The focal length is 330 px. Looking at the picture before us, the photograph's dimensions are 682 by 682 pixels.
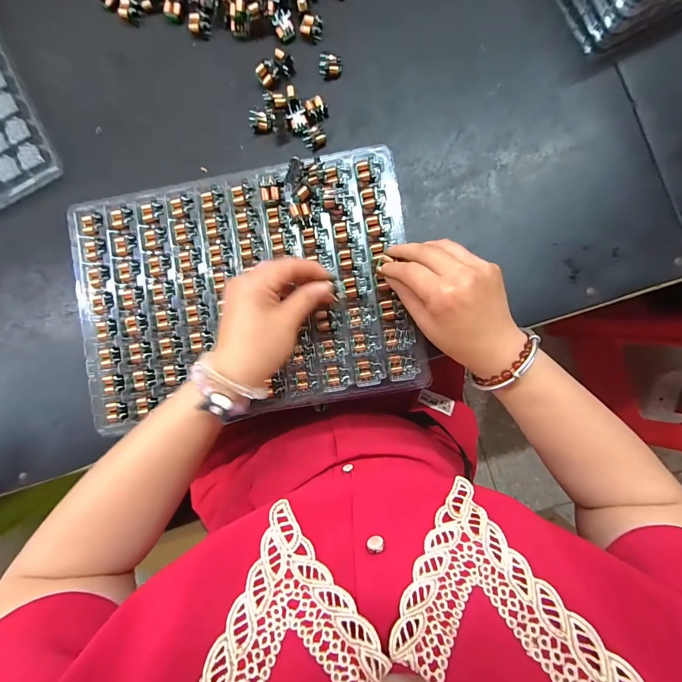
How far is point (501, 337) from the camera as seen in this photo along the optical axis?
25.3cm

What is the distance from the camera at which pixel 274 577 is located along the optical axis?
188 millimetres

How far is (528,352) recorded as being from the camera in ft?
0.847

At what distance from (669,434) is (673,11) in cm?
75.6

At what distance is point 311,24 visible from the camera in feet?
1.146

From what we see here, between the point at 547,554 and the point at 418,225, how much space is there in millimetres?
299

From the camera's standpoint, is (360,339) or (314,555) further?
(360,339)

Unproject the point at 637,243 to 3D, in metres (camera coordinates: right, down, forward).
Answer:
(0.301, -0.099, 0.332)

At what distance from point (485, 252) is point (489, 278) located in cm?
11.3

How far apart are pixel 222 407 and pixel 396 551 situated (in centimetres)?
14.6

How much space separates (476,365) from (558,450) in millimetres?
103

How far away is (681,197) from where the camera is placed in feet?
1.092

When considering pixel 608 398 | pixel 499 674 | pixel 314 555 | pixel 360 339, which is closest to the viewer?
pixel 499 674

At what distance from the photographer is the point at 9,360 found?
36.6 centimetres

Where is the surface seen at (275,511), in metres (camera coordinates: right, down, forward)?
(-0.042, 0.109, 0.210)

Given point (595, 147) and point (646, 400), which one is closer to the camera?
point (595, 147)

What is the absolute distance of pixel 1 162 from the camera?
0.356 meters

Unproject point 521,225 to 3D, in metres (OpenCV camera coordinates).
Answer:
(0.186, -0.119, 0.337)

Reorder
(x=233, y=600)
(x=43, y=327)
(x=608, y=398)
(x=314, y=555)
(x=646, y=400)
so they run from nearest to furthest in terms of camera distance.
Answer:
(x=233, y=600) < (x=314, y=555) < (x=43, y=327) < (x=608, y=398) < (x=646, y=400)

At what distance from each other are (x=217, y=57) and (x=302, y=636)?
519 millimetres

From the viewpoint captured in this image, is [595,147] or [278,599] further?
[595,147]

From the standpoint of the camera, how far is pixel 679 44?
13.15 inches

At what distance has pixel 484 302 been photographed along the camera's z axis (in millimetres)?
243
